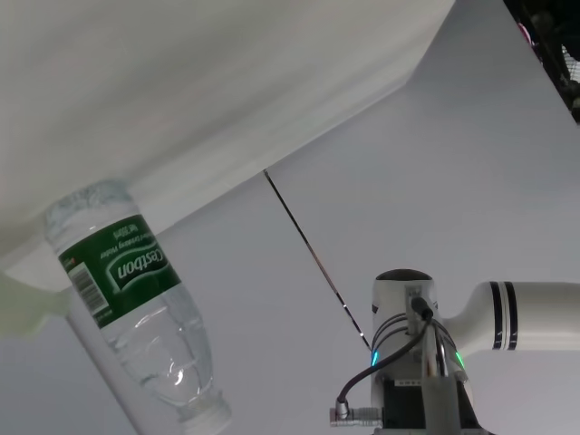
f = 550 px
How far does the camera sit from pixel (504, 382)? No need to be exact. Write numbers in words.
Answer:
Seventy-eight centimetres
Given pixel (479, 270) and the bottle located at (137, 299), return the one closer to the camera.
Answer:
The bottle located at (137, 299)
the depth at pixel (437, 78)? No need to be exact. Write numbers in words.
Answer:
Seventy-five centimetres
Less than 50 centimetres between the lens and pixel (546, 93)?
Answer:
No
Pixel (527, 68) is how far from the camera? No need to be exact. Write numbers in words.
Answer:
Seventy-four centimetres
Could you check if pixel (500, 295) is closer to the camera than 100 centimetres?
Answer:
Yes
